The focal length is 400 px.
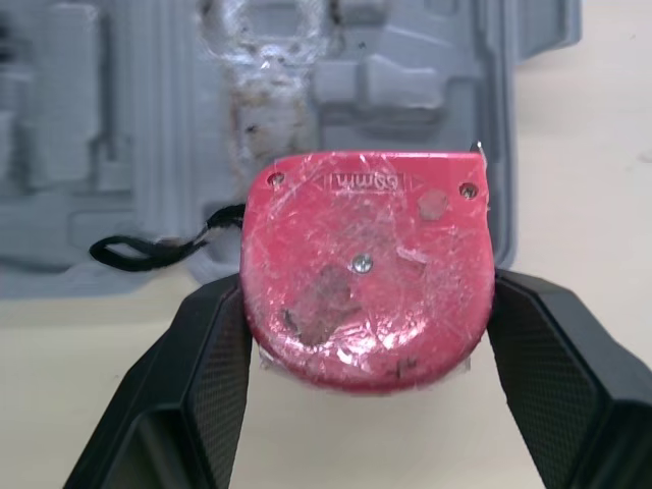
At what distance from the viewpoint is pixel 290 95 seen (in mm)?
147

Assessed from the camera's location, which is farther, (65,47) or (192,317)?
(65,47)

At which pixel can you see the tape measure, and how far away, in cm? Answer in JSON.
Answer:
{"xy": [367, 269], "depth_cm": 8.7}

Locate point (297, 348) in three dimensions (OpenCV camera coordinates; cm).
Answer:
(-0.6, 2.1, 8.3)

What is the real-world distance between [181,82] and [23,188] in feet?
0.228

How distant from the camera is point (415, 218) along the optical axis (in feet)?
0.299

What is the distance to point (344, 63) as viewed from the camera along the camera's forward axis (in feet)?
0.490

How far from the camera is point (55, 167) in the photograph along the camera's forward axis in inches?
5.49

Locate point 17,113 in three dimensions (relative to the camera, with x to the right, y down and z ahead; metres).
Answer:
(-0.108, -0.046, 0.138)

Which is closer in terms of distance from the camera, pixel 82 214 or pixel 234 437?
pixel 234 437

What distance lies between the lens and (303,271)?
8.7 centimetres

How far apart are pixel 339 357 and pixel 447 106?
0.377ft

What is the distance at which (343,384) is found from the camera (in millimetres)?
83

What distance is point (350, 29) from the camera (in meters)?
0.152

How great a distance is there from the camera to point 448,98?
155mm

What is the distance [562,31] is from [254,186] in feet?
0.386

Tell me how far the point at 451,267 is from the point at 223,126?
0.311 ft
